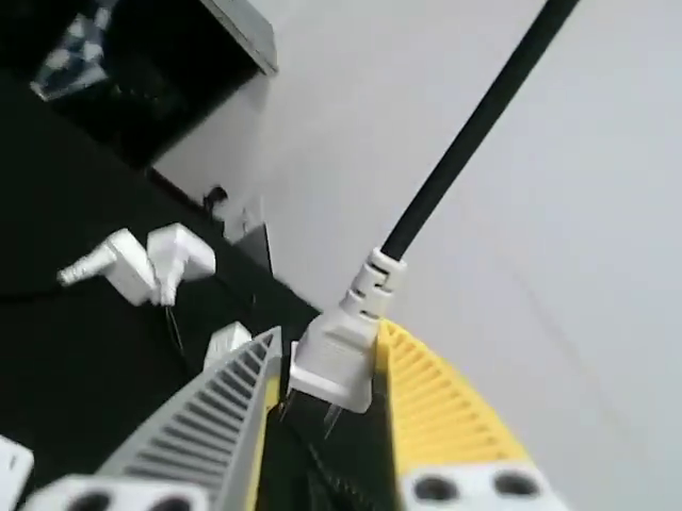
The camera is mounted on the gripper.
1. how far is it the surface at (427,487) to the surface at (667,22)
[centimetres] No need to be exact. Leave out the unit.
107
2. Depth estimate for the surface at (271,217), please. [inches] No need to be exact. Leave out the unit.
51
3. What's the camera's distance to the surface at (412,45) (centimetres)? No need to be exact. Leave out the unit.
121
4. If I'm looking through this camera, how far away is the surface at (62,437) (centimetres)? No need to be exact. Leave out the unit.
26
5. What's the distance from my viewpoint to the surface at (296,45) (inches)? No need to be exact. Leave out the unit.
57
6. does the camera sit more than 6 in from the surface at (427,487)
no
